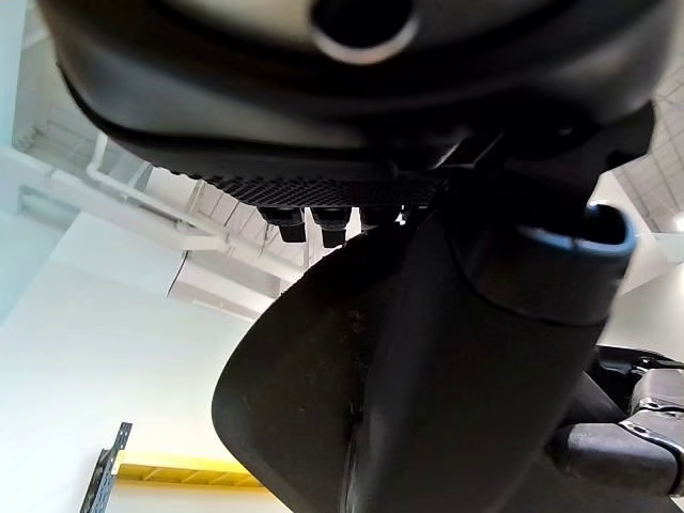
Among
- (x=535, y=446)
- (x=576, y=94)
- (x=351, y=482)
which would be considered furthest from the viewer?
(x=351, y=482)

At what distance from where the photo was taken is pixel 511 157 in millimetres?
57

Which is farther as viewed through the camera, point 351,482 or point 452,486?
point 351,482

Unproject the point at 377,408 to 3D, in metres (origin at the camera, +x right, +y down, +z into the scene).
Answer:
(0.006, 0.036, 0.085)

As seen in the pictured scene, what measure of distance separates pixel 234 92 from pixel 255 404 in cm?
11.2

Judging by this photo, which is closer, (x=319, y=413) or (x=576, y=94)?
(x=576, y=94)

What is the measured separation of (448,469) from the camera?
78mm

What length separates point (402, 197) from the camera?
3.14 inches

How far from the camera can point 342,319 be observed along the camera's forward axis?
0.388 feet

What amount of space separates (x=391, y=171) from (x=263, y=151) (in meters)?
0.03

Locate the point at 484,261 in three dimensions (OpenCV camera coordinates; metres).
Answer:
(0.024, -0.002, 0.059)

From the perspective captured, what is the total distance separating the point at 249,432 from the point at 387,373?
8.0 centimetres

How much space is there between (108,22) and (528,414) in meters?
0.10

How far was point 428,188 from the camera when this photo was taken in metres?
0.07

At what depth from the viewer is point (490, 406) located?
0.07 m

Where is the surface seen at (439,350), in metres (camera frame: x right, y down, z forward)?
(0.018, 0.017, 0.069)

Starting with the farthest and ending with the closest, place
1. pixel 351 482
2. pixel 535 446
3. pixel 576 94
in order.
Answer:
pixel 351 482
pixel 535 446
pixel 576 94

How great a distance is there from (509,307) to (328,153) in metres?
0.04

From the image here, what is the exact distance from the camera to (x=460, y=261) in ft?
0.20

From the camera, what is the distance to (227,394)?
0.13 meters

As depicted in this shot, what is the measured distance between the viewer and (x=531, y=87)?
49mm

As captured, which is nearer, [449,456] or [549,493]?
[449,456]

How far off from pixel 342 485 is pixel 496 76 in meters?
0.14
